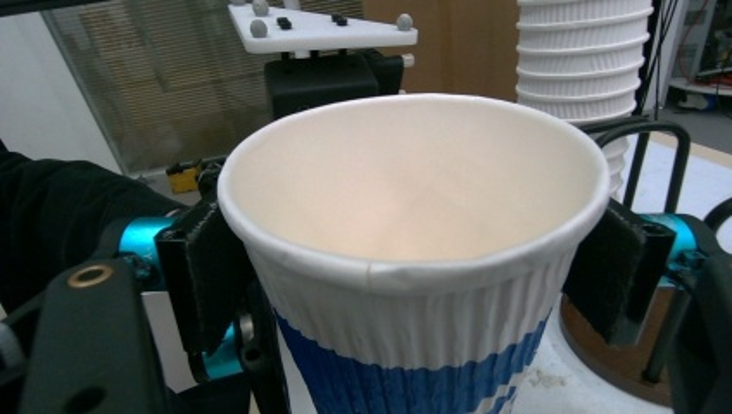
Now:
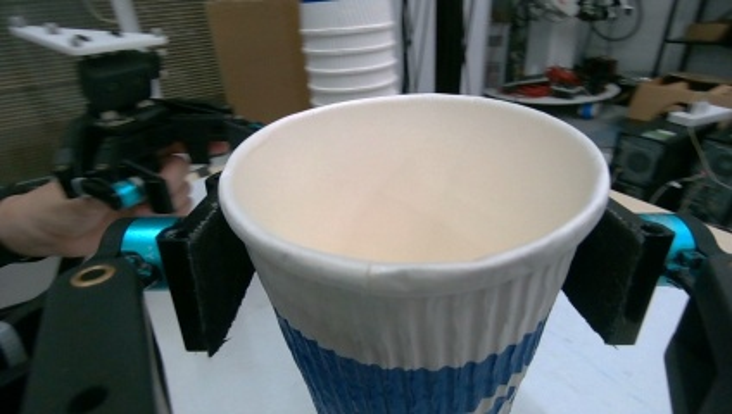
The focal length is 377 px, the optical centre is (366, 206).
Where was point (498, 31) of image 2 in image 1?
[699, 6]
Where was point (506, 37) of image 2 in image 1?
[711, 11]
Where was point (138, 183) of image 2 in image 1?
hidden
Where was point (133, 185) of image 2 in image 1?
hidden
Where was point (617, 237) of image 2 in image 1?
on the gripper
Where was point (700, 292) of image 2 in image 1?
on the gripper
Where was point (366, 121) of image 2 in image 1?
moved
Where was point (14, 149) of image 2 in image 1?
[201, 131]
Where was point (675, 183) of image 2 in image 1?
out of view
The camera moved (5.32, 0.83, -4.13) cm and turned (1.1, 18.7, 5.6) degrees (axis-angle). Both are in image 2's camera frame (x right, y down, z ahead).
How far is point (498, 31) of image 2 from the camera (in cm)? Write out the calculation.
In image 1: (699, 6)
Lens distortion: small
Without the rotation = (699, 6) rotated by (-1.1, -18.7, -5.6) degrees = (507, 30)
Disparity in x = 507 - 498 = 9 px, too small to triangulate
Estimated depth ≈ 280.8 cm
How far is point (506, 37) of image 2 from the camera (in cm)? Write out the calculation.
In image 1: (711, 11)
Lens distortion: small
Without the rotation = (711, 11) rotated by (-1.1, -18.7, -5.6) degrees = (515, 35)
Disparity in x = 515 - 506 = 9 px, too small to triangulate
Estimated depth ≈ 286.7 cm
